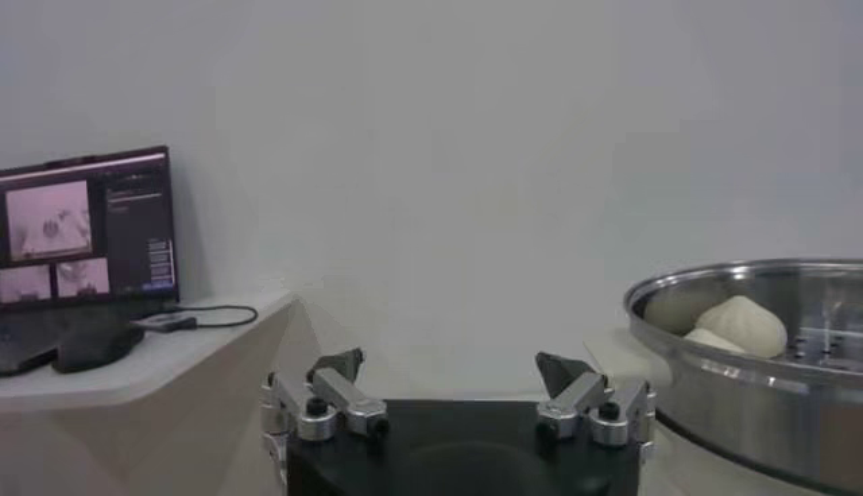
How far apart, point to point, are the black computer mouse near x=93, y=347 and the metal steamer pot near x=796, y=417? Estimated: 60.2 cm.
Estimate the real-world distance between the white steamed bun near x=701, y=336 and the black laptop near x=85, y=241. The distance is about 90.6 cm.
